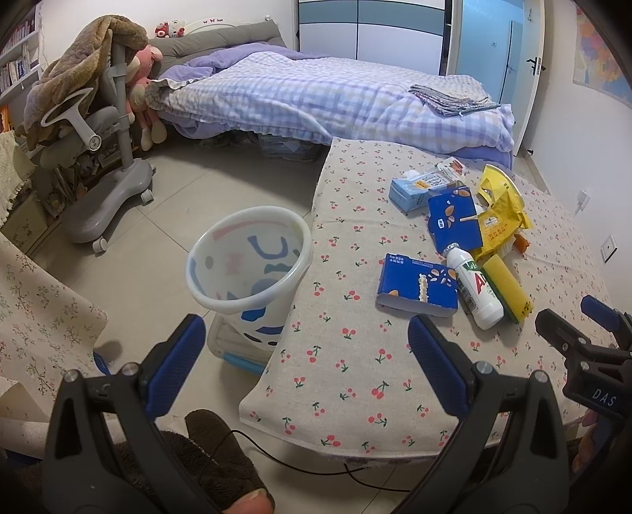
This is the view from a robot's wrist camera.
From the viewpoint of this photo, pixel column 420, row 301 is 22.6 cm away.
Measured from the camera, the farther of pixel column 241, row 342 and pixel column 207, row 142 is pixel column 207, row 142.
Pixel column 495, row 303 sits 20.5 cm from the camera.
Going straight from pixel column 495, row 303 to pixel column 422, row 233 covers 15.1 cm.
